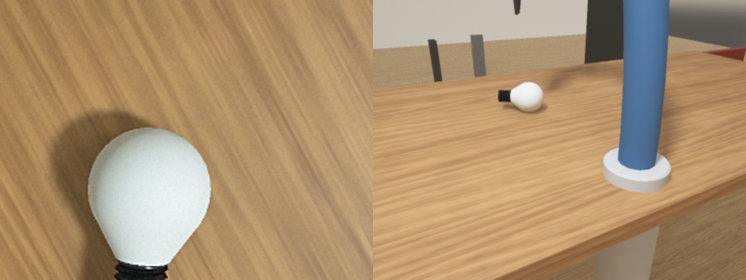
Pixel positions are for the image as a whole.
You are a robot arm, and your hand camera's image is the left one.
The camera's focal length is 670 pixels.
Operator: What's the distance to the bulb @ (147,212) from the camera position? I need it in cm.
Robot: 28.8 centimeters
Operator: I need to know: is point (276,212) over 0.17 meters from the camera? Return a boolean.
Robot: True
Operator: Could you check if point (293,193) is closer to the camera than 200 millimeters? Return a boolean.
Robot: False
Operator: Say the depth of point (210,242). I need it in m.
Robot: 0.346 meters
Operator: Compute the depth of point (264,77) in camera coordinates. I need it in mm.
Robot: 342 millimeters
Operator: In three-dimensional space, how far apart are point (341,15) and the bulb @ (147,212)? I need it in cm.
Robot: 14.4 centimeters
